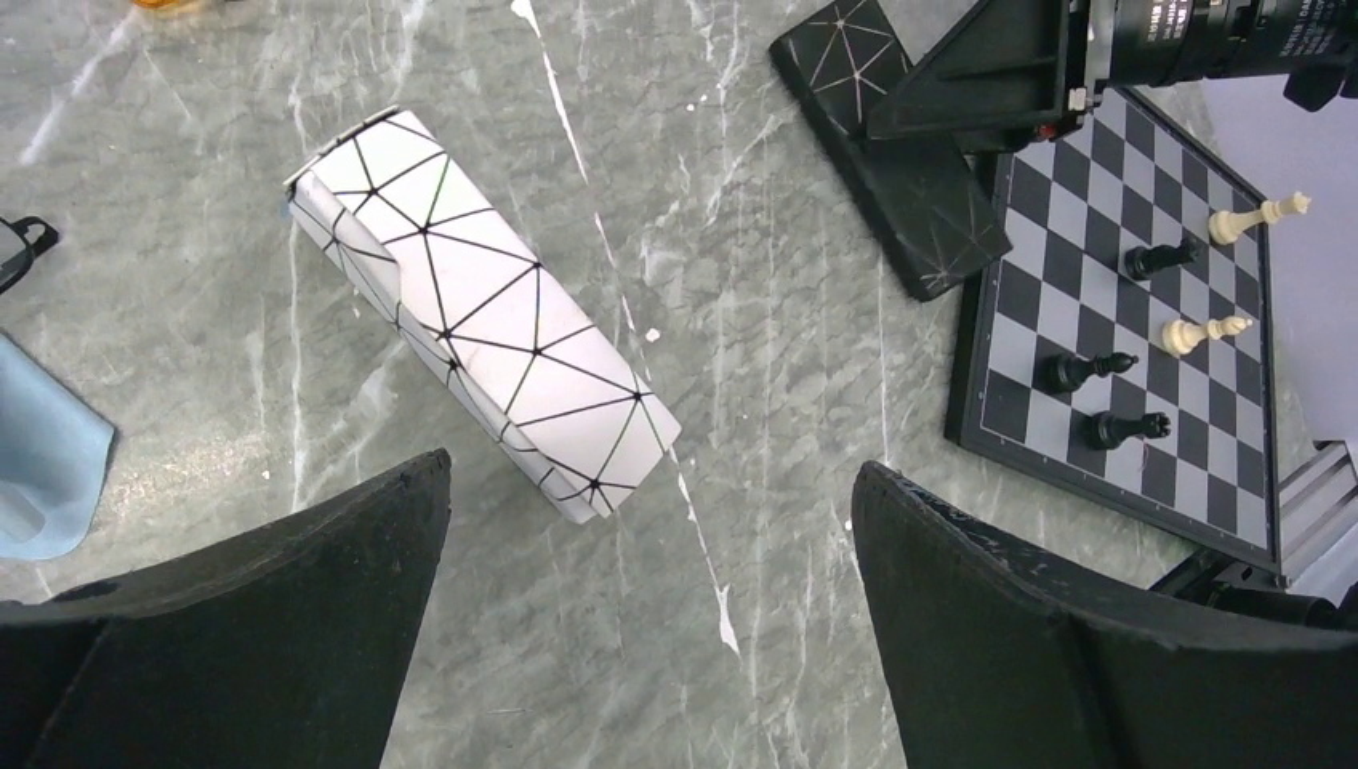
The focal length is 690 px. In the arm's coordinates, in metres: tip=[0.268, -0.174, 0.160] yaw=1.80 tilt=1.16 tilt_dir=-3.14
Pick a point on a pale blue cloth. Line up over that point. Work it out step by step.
Pale blue cloth: at (53, 433)
Going straight down, the gripper lands at: (494, 501)
Gap right in the picture: about -0.141 m
Gap up in the picture: about 0.015 m
Picture right, in the arm's axes = (cos(yaw), sin(yaw)) = (cos(1.80), sin(1.80)) = (-0.227, 0.974)
Picture up, in the arm's axes = (-sin(yaw), cos(yaw)) = (-0.974, -0.227)
Move = gap right * picture right + gap up * picture up = -0.141 * (-0.227, 0.974) + 0.015 * (-0.974, -0.227) = (0.017, -0.141) m
Goal = tip + move = (0.268, -0.174) + (0.017, -0.141) = (0.285, -0.315) m
Length of the move = sqrt(0.017^2 + (-0.141)^2) = 0.142 m
Lined up to begin with (within 0.02 m)? 0.142 >= 0.02, so no
